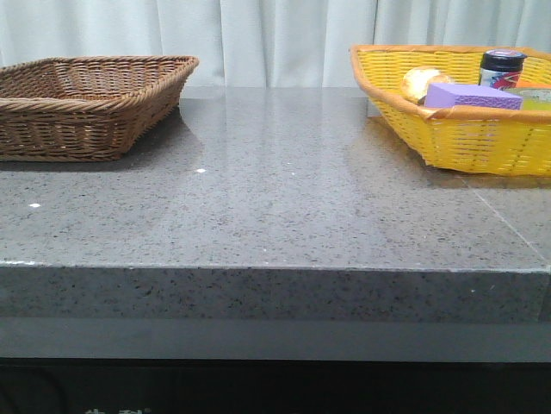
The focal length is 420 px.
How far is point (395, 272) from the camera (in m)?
0.251
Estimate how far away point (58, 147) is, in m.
0.400
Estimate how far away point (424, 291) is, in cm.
25.5
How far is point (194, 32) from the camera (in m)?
0.797
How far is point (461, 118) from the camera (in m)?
0.319
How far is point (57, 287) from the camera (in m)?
0.258
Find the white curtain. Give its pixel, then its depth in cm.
(234, 43), 79.8 cm
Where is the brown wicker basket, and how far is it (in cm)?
(77, 109), 35.9 cm
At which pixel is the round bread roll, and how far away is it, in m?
(416, 83), 0.577 m
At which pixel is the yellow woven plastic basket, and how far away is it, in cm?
(502, 141), 34.0 cm
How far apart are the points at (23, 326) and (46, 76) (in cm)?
47.2
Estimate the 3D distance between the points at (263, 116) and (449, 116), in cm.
57.7
